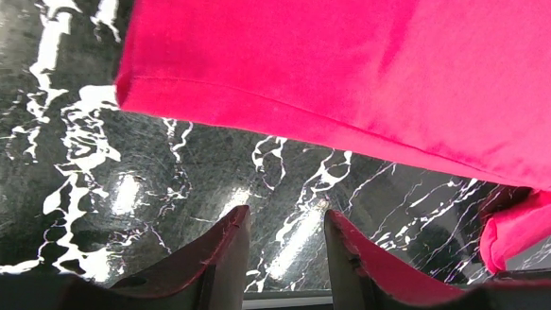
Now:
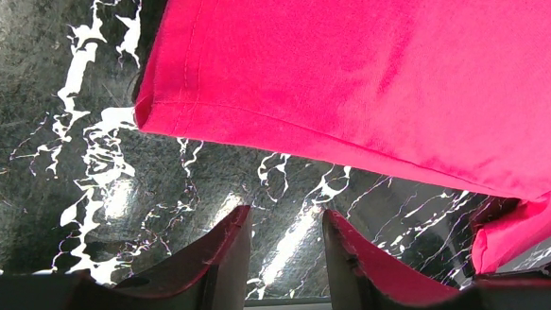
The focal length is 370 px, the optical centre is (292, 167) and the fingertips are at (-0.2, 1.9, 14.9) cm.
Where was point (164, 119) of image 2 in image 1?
[147, 96]
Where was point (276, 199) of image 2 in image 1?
[273, 187]
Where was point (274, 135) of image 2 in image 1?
[269, 117]
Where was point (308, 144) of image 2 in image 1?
[306, 126]
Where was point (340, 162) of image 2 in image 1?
[341, 146]
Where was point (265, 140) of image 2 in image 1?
[259, 122]
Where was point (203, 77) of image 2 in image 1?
[187, 50]
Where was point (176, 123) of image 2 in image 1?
[160, 101]
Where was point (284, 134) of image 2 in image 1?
[280, 116]
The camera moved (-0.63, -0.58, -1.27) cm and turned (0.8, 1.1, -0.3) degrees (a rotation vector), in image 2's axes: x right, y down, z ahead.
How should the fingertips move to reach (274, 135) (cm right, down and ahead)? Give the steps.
Match in image 1: (269, 117)
Lens distortion: small
With the camera's turn undone = (269, 117) rotated by (-0.8, -1.1, 0.3) degrees = (262, 122)
Disparity in y = 122 − 135 = -13 px
Pixels from centre = 122 − 167 = -45 px
Depth = (focal length × move down − pixels from centre × move ahead) ÷ disparity = (370 × (-0.58) − (-45) × (-1.27)) ÷ (-13) = (-214.6 − 57.15) ÷ (-13) = -271.75 ÷ (-13) = 20.9 cm
Right of the camera = (x − centre x) × depth ÷ focal length = (274 − 292) × 20.9 ÷ 370 = -1.0 cm
Down from the camera = (y − centre y) × depth ÷ focal length = (135 − 167) × 20.9 ÷ 370 = -1.8 cm
From the fingertips = (right, down, depth) − fingertips = (-1.0, -1.8, 20.9) − (-0.2, 1.9, 14.9) = (-0.8, -3.7, 6.0) cm
Between the fingers? no
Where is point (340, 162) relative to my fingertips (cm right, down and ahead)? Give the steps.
Match in image 1: (341, 146)
Lens distortion: small, but there's too little parallax to triangulate reliably
Depth ≈ 23.5 cm
Right of the camera = (x − centre x) × depth ÷ focal length = (340 − 292) × 23.5 ÷ 370 = 3.0 cm
Down from the camera = (y − centre y) × depth ÷ focal length = (162 − 167) × 23.5 ÷ 370 = -0.3 cm
From the fingertips = (right, down, depth) − fingertips = (3.0, -0.3, 23.5) − (-0.2, 1.9, 14.9) = (3.2, -2.2, 8.6) cm
Between the fingers? no
